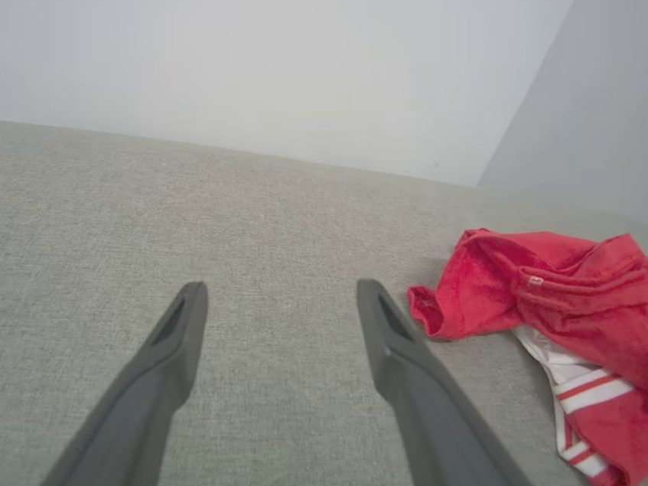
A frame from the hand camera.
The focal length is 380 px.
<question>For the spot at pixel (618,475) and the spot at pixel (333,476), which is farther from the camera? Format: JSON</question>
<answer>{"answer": "spot at pixel (618,475)"}</answer>
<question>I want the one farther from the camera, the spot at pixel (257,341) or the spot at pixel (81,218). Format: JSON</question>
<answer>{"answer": "spot at pixel (81,218)"}</answer>
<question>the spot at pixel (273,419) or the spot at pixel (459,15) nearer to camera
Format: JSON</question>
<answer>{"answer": "spot at pixel (273,419)"}</answer>
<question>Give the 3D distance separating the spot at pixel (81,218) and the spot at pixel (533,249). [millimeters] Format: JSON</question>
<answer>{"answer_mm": 317}</answer>
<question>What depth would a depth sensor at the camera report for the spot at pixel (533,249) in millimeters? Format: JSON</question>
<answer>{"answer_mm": 256}</answer>
